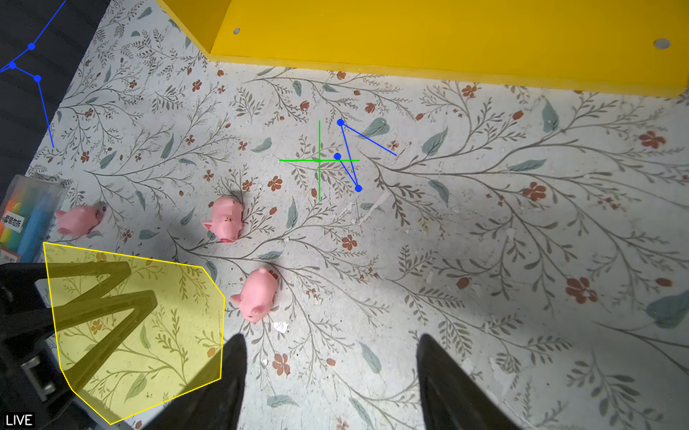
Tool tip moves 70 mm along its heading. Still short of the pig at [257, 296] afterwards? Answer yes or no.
Yes.
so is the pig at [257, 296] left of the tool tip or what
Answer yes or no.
Yes.
